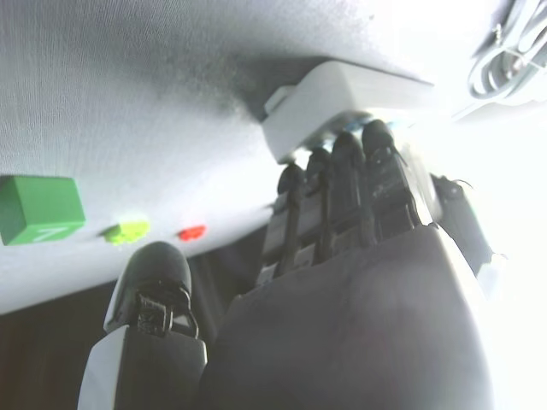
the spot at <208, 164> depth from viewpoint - 9.3 inches
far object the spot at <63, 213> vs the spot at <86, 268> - the spot at <86, 268>
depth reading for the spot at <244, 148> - 9.3 inches
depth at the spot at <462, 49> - 9.1 inches
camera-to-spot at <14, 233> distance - 5.6 inches
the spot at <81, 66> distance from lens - 4.1 inches
